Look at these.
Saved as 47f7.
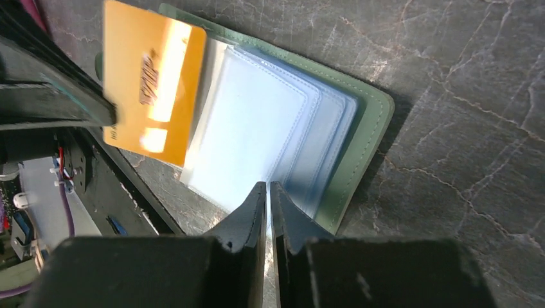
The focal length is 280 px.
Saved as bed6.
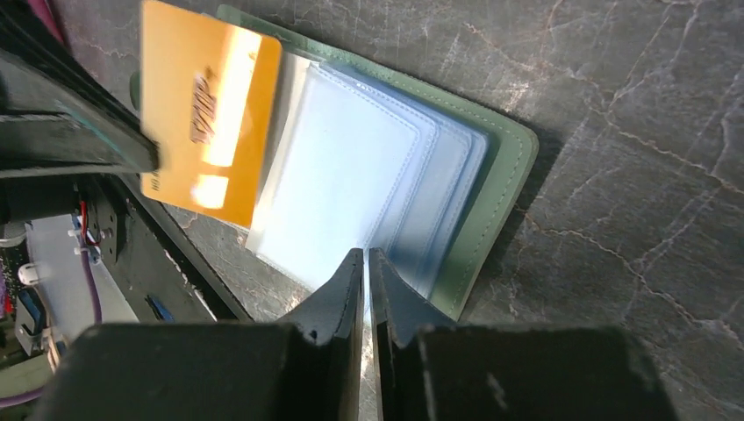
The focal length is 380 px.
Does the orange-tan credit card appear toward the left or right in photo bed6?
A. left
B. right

A

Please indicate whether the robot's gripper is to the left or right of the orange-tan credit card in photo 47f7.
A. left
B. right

B

